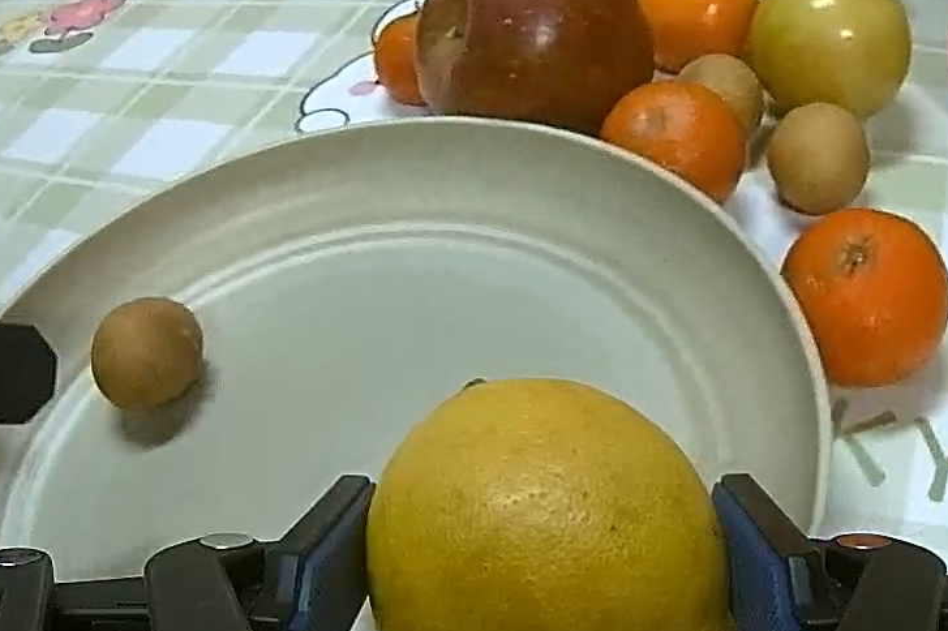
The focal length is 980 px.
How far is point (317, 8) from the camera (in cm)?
39.1
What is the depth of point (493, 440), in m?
0.118
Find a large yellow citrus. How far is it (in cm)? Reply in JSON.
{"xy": [548, 562], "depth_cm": 10.9}
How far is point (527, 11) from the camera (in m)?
0.252
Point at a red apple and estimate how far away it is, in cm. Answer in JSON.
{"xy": [533, 37], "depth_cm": 25.1}
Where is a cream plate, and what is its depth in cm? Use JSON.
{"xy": [397, 270], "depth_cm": 24.9}
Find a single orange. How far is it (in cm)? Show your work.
Position in the image: (866, 295)
Edges: (837, 210), (910, 376)
Size in pixels = sqrt((910 - 837)^2 + (376 - 210)^2) = 181 px
Physical size ≈ 3.9 cm
Distance = focal length * physical size / size in pixels = 980 * 3.9 / 181 = 21.1 cm
